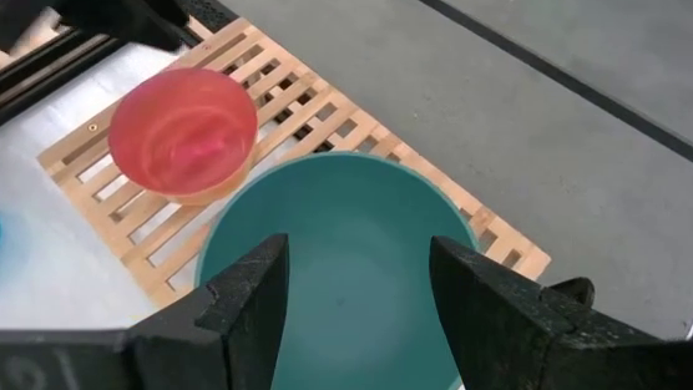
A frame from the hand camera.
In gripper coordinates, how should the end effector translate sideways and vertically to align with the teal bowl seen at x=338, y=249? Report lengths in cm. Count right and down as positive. (-0.1, 8.2)
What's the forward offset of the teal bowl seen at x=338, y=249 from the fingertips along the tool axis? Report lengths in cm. 14.0
